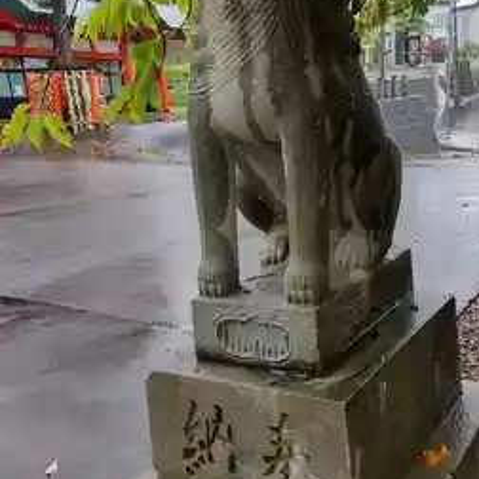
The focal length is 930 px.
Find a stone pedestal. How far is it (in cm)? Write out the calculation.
Location: (295, 324)
Endpoints: (196, 343), (411, 291)
Apparent span = √((411 - 196)² + (343 - 291)²) = 221 px
True span ≈ 39.1 cm
Depth = focal length × true span / apparent span = 930 × 39.1 / 221 = 164.5 cm
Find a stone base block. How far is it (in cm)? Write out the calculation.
Location: (308, 428)
Endpoints: (156, 470), (457, 383)
Apparent span = √((457 - 156)² + (470 - 383)²) = 313 px
True span ≈ 54.5 cm
Depth = focal length × true span / apparent span = 930 × 54.5 / 313 = 161.9 cm
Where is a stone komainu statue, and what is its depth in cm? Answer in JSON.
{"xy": [284, 88], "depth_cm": 153.6}
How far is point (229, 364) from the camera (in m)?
1.678
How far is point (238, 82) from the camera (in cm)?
156.8
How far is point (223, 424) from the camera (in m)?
1.640
